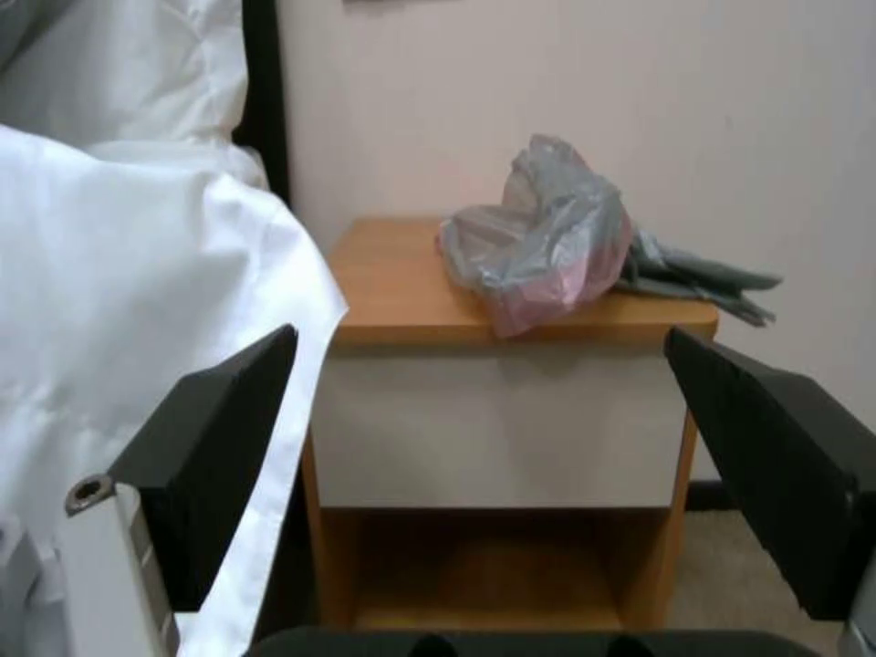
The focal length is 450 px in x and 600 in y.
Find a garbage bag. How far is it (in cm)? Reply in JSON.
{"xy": [539, 254], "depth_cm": 31.9}
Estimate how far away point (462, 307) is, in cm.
40.1
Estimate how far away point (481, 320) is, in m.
0.379
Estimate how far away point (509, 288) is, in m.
0.322
